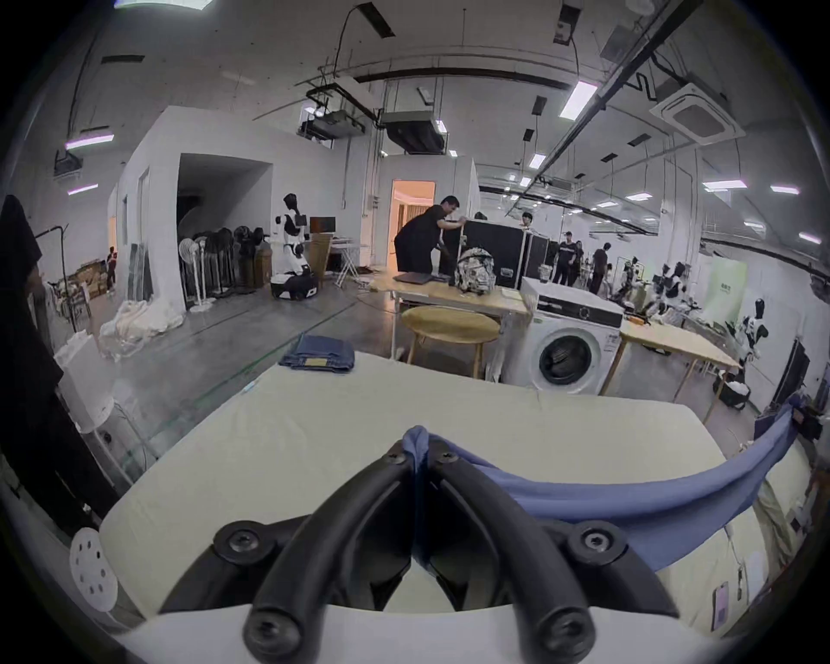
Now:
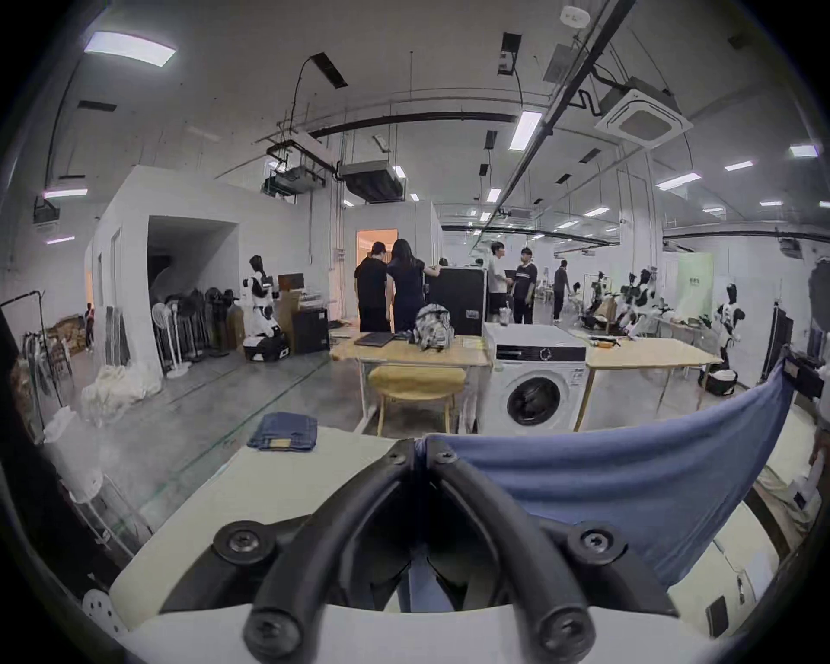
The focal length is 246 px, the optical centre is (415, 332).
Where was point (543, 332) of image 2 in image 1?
[582, 295]
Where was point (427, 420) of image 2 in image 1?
[455, 367]
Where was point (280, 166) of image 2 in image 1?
[319, 110]
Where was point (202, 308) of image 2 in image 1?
[229, 246]
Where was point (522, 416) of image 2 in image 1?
[550, 375]
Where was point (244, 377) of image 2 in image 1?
[269, 313]
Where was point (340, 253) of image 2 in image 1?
[374, 201]
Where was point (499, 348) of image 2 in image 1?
[541, 298]
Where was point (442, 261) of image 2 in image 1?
[482, 216]
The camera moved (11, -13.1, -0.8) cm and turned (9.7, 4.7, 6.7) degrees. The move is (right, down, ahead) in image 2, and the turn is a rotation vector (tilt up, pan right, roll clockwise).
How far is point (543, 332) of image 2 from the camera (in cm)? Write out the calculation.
In image 1: (582, 295)
Lens distortion: too large to triangulate
Estimated depth ≈ 156.6 cm
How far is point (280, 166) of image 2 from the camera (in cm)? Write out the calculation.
In image 1: (319, 110)
Lens distortion: too large to triangulate
Estimated depth ≈ 405.3 cm
